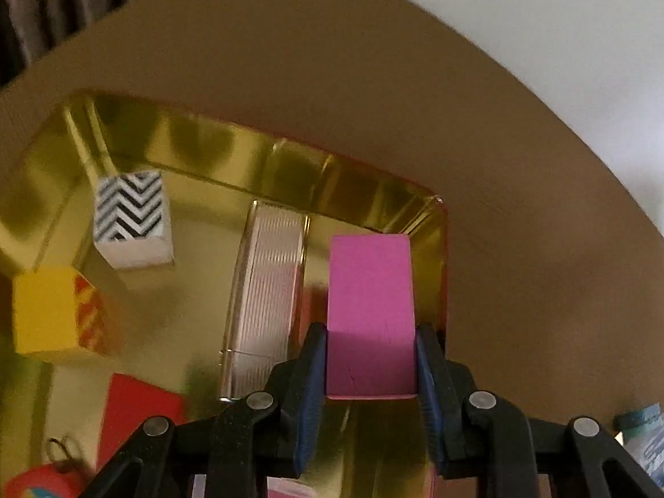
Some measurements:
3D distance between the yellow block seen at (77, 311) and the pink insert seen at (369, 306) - 4.5 inches
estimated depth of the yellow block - 3.9 inches
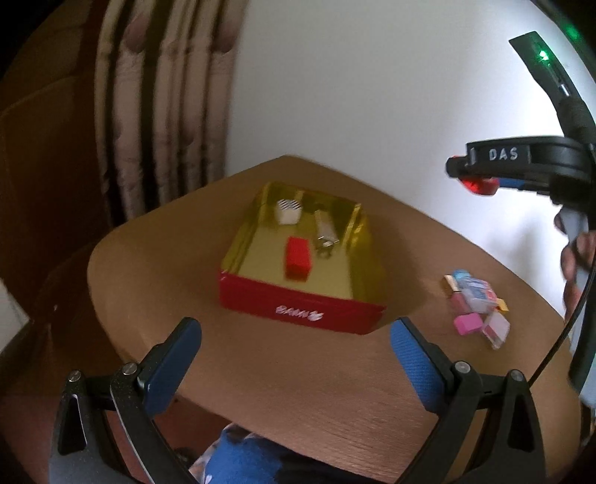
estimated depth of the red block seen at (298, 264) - 11.6 inches
